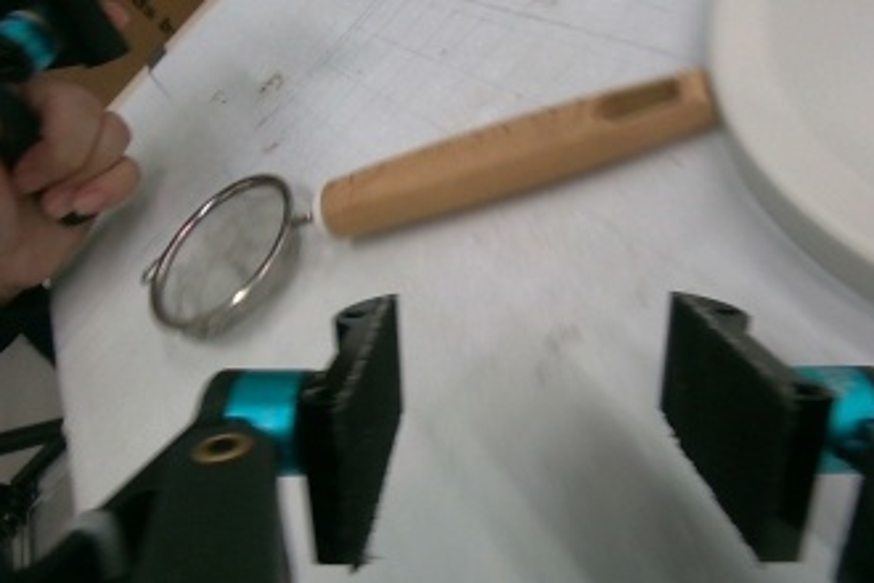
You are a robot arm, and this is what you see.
1. The wooden handle at [570, 139] — how long is it, in m?
0.117
2. the depth at the wooden handle at [570, 139], in m?
0.153
3. is the wooden handle at [570, 139] over 0.0083 m wide
Answer yes or no.
Yes.
